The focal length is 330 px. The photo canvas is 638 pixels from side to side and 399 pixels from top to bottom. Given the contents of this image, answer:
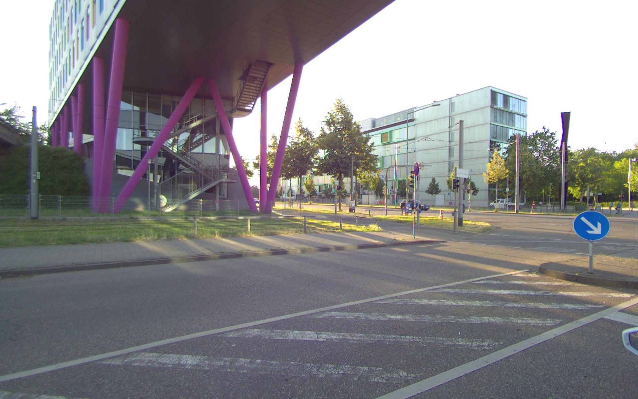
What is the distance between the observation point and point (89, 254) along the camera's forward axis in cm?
826

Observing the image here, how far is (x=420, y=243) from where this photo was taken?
40.7 ft

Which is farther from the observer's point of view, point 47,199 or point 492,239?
point 47,199

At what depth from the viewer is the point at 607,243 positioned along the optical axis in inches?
487

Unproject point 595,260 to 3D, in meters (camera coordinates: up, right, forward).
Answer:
(-1.36, 6.65, 7.93)

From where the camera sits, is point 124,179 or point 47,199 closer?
point 47,199

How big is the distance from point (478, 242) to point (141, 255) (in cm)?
1191

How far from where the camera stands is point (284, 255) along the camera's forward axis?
9.51 m

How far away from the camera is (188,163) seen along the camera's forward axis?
31.5 meters

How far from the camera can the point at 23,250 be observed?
8.59m

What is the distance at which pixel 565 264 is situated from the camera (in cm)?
728

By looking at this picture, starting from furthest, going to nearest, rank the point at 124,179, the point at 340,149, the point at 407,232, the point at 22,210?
1. the point at 340,149
2. the point at 124,179
3. the point at 22,210
4. the point at 407,232

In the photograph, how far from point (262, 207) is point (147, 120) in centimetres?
1464

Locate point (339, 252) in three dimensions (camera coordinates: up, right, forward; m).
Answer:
(-1.50, 0.57, 10.17)

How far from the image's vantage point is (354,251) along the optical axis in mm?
10279

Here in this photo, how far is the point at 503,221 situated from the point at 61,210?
3047 cm

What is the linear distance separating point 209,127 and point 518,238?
101ft

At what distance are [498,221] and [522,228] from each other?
15.5 feet

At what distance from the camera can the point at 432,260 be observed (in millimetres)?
8663

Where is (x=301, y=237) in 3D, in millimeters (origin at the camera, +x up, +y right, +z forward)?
(-1311, -760, 12644)

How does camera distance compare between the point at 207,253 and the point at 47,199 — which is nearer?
the point at 207,253

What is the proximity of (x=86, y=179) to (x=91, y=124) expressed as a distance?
23.7ft

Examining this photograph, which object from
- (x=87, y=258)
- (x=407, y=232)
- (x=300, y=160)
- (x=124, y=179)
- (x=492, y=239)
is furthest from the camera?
(x=300, y=160)
